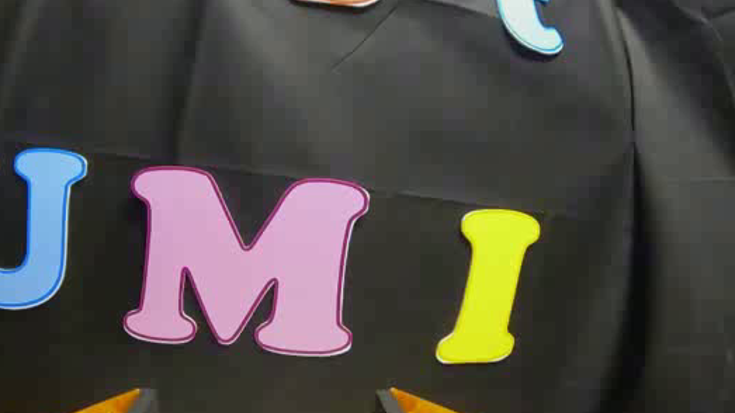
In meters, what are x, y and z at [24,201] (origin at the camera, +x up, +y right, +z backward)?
(0.007, -0.525, -0.549)

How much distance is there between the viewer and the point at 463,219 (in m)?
0.730

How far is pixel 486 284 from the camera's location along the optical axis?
0.735 meters

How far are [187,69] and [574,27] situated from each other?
82.6 cm

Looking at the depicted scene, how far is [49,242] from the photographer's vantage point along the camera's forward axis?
1.821ft

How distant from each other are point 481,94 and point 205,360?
684 millimetres

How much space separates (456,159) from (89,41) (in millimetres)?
657

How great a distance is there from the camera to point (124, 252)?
593mm

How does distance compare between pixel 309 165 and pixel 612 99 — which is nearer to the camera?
pixel 309 165

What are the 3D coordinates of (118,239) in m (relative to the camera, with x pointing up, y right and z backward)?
(-0.058, -0.365, -0.591)

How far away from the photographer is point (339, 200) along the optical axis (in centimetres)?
67.1

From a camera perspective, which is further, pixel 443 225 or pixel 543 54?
pixel 543 54

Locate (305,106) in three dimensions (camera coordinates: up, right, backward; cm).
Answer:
(17.7, -9.2, -67.8)

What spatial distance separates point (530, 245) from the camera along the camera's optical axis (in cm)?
76.5

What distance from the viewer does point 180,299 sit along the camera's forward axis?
1.991ft

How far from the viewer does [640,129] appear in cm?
88.4

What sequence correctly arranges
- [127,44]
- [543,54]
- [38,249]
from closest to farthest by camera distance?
[38,249]
[127,44]
[543,54]

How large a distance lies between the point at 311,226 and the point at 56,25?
23.37 inches

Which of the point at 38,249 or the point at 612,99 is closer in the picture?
the point at 38,249

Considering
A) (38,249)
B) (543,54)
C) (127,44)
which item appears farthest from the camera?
(543,54)

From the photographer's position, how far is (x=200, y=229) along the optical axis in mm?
614

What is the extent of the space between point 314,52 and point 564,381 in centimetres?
83.9

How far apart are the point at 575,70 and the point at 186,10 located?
2.545 ft
